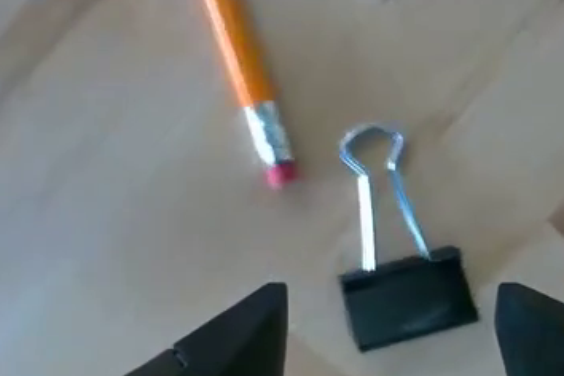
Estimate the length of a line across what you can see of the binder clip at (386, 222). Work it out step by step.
Real size ≈ 5.9 cm
Edge pixels: (360, 126), (418, 336)
Size in pixels = sqrt((418 - 360)^2 + (336 - 126)^2) = 218 px
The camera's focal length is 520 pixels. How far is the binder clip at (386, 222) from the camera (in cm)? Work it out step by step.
Distance from the camera = focal length * real size / size in pixels = 520 * 5.9 / 218 = 14.1 cm
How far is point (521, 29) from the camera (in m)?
0.138
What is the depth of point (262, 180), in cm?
13.7
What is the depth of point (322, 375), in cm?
15.1
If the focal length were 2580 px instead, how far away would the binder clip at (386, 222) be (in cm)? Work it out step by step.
Distance from the camera = focal length * real size / size in pixels = 2580 * 5.9 / 218 = 69.8 cm
